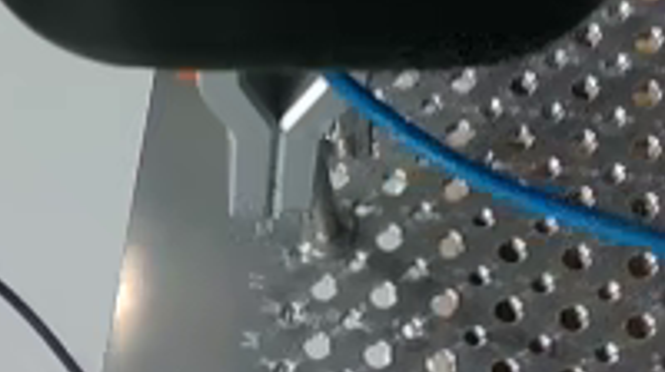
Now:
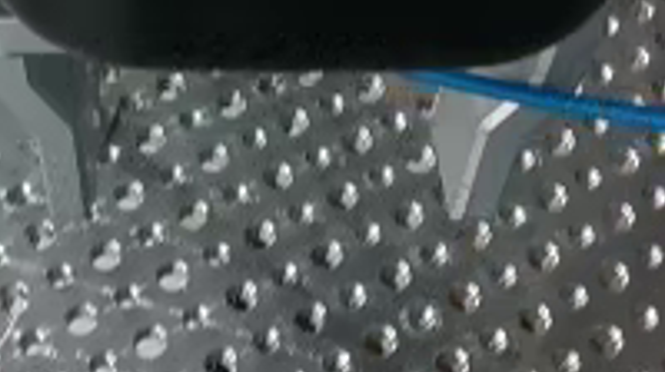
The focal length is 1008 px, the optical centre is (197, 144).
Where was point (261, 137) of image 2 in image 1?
[489, 216]
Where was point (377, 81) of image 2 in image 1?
[589, 133]
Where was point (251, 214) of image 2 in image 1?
[496, 293]
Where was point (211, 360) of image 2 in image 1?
out of view
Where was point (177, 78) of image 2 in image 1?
[402, 171]
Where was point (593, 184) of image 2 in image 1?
out of view
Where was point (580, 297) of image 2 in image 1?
out of view
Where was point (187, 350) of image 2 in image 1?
out of view
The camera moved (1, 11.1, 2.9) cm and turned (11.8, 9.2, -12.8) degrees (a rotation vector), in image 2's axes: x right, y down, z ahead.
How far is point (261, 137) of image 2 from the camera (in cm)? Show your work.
Same point in image 1: (489, 216)
Lens distortion: small
With the camera's turn undone = (489, 216) rotated by (-11.8, -9.2, 12.8) degrees = (283, 470)
Shift in y = 470 - 137 = 333 px
Pixels from centre = 470 - 144 = 326 px
Depth = (focal length * move down - pixels from centre * move ahead) / shift = (1008 * 11.1 - 326 * 2.9) / 333 = (11188.8 - 945.4) / 333 = 10243.4 / 333 = 30.8 cm
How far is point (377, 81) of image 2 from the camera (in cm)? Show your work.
Same point in image 1: (589, 133)
Lens distortion: small
With the camera's turn undone = (589, 133) rotated by (-11.8, -9.2, 12.8) degrees = (391, 406)
Shift in y = 406 - 81 = 325 px
Pixels from centre = 406 - 144 = 262 px
Depth = (focal length * move down - pixels from centre * move ahead) / shift = (1008 * 11.1 - 262 * 2.9) / 325 = (11188.8 - 759.8) / 325 = 10429 / 325 = 32.1 cm
